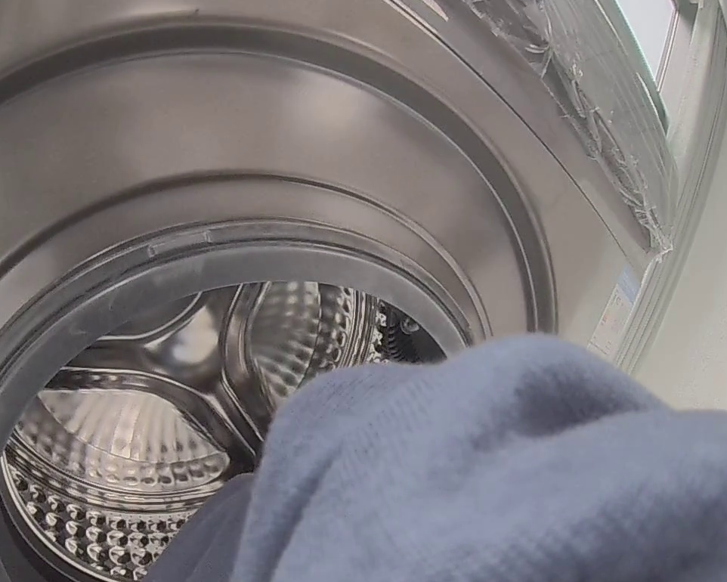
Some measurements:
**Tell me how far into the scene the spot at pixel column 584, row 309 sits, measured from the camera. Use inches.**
11.5 inches

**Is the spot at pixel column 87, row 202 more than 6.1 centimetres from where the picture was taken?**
yes

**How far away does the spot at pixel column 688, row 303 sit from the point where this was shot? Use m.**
1.890 metres

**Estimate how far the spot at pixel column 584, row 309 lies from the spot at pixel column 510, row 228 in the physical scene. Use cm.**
12.4 centimetres

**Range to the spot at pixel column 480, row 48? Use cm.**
17.0 centimetres

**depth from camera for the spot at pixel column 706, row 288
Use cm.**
181.6 centimetres

